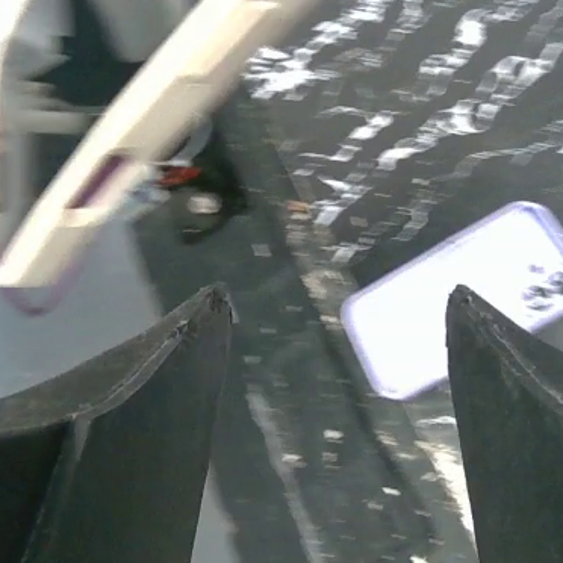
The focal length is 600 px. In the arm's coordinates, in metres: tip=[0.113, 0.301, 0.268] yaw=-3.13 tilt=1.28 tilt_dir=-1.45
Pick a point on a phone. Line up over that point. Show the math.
Phone: at (518, 259)
Where the gripper would land: (474, 402)
Gap right in the picture: about 0.036 m
Gap up in the picture: about 0.090 m
Picture right, in the arm's axes = (cos(yaw), sin(yaw)) = (cos(-3.13), sin(-3.13)) = (-1.000, -0.012)
Picture up, in the arm's axes = (-sin(yaw), cos(yaw)) = (0.012, -1.000)
Move = gap right * picture right + gap up * picture up = 0.036 * (-1.000, -0.012) + 0.090 * (0.012, -1.000) = (-0.035, -0.090) m
New position = tip + move = (0.113, 0.301) + (-0.035, -0.090) = (0.078, 0.211) m
Distance to move = sqrt((-0.035)^2 + (-0.090)^2) = 0.097 m
Lined up before the move (within 0.02 m)? 0.097 >= 0.02, so no
